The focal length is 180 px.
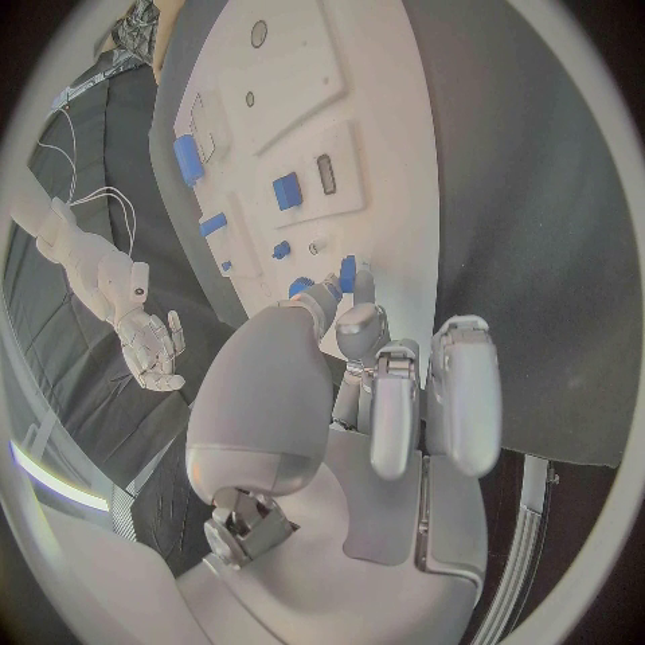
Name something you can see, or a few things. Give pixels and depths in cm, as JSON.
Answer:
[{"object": "board", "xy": [403, 161], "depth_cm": 9.2}]

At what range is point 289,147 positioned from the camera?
0.13 meters

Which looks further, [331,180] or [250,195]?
[250,195]

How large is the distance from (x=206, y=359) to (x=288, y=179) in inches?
50.11

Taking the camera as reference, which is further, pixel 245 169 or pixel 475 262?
pixel 245 169

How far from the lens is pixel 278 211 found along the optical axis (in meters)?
0.17

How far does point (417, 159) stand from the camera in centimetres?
8.6

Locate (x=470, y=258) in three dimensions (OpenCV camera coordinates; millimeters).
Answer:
(101, -36, 100)

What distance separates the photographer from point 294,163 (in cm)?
12.8

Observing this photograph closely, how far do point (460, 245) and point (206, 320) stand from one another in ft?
4.32

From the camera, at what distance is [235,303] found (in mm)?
426

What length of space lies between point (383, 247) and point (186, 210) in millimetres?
477

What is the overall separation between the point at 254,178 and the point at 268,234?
0.06 meters

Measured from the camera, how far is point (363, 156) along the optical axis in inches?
4.08

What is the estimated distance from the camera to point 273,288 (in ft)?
0.89

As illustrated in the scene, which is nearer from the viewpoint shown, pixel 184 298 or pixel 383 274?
pixel 383 274

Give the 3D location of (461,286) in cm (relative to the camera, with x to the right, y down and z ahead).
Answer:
(10.3, -2.2, 11.4)

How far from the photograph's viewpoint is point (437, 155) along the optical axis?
79mm
